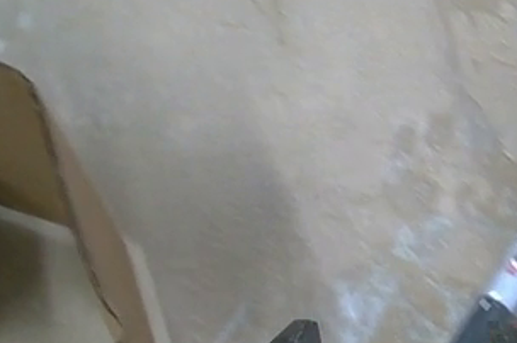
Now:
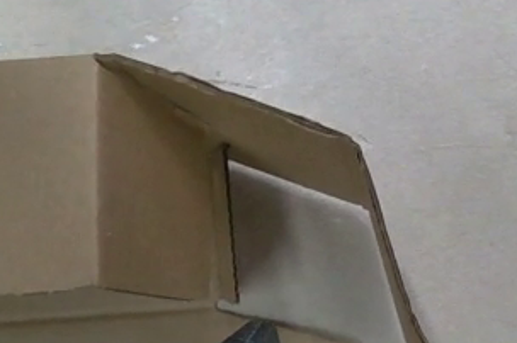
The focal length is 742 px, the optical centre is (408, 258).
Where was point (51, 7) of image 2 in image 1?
out of view
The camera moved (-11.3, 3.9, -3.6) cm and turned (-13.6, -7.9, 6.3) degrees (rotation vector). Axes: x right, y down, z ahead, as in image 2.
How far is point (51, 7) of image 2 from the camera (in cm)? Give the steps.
Same point in image 1: out of view, so can't triangulate
Depth ≈ 24.6 cm
